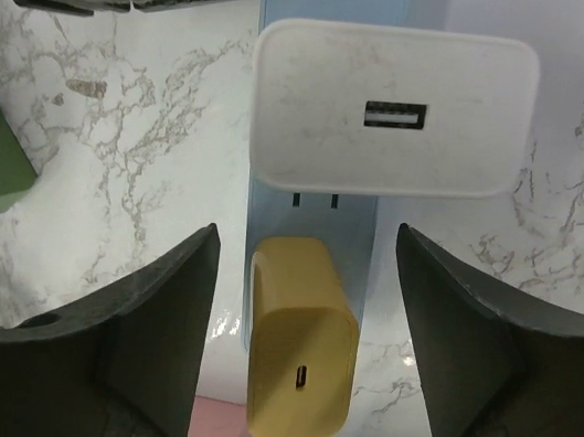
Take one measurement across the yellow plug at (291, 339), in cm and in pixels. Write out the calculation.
Real span ≈ 2.6 cm
Edges: (250, 338), (356, 341)
Span in pixels = √((356 − 250)² + (341 − 338)²) = 106 px
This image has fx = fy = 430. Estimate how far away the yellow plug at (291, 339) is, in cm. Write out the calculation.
Distance from the camera = focal length × real span / span in pixels = 430 × 2.6 / 106 = 10.5 cm
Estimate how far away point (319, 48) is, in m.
0.076
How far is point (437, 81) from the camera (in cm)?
7.8
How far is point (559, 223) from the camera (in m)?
0.149
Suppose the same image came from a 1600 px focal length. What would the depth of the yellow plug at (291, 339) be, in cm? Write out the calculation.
Distance from the camera = focal length × real span / span in pixels = 1600 × 2.6 / 106 = 39.2 cm
